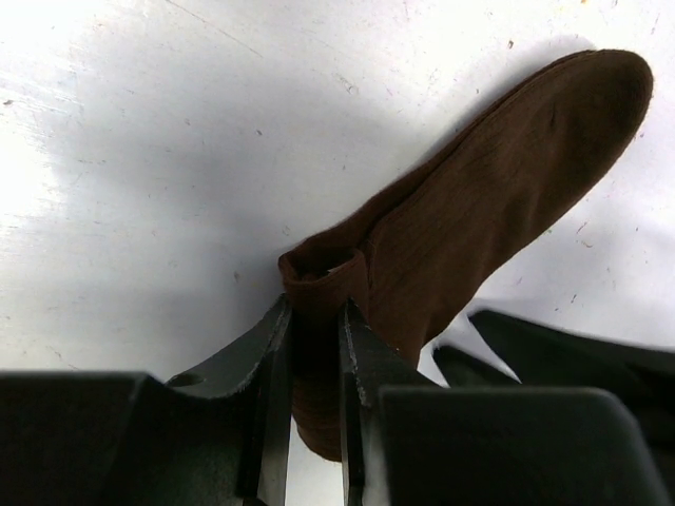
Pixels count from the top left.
For my depth test, please say which of the surface at (346, 338) and the sock located at (506, 200) is the farther object. Answer in a sentence.
=> The sock located at (506, 200) is farther.
camera to the surface at (341, 218) distance pls
Tell me briefly.
=> Estimated at 0.163 metres.
Pick the nearer of the surface at (369, 88) and the surface at (555, 33). Answer in a sentence.
=> The surface at (369, 88) is closer to the camera.
Which is the far one, the surface at (205, 283) or the surface at (258, 44)? Tell me briefly.
=> The surface at (205, 283).
Depth to the surface at (334, 439), please. Answer in a sentence.
=> It's 0.160 metres away.
Tell me how far it is between the sock located at (506, 200) and the surface at (346, 338). Tell me briefly.
=> About 0.121 metres, straight-line.
